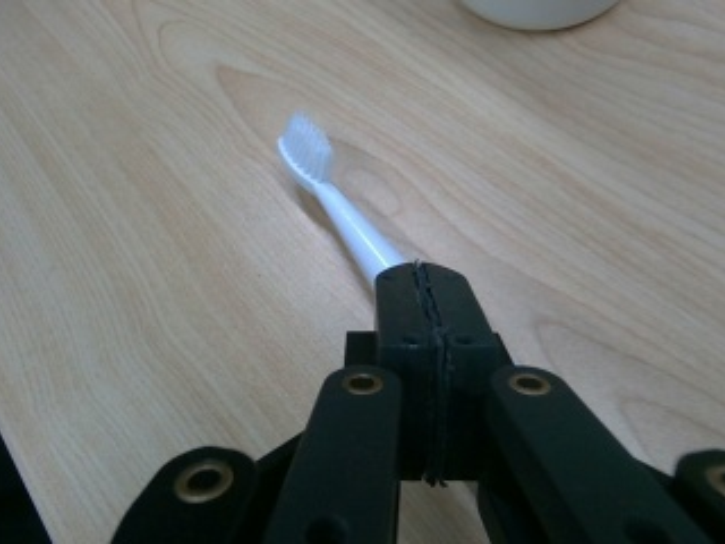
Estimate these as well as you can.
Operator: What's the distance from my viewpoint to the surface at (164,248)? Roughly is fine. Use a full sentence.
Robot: The surface at (164,248) sits 6 inches from the camera.
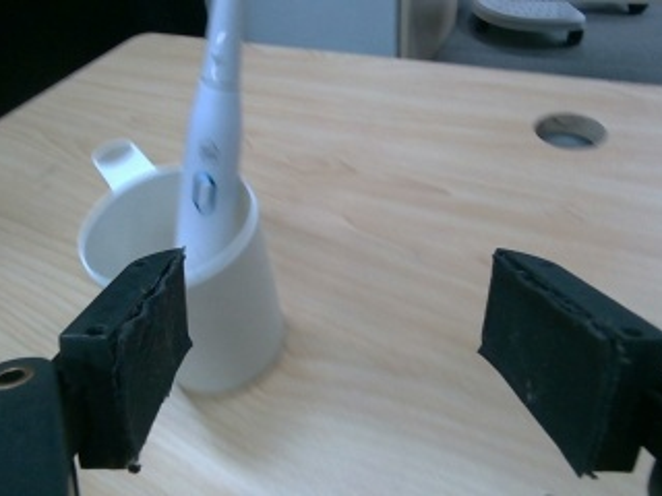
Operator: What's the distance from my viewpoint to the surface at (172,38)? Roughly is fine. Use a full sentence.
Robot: The surface at (172,38) sits 23 inches from the camera.
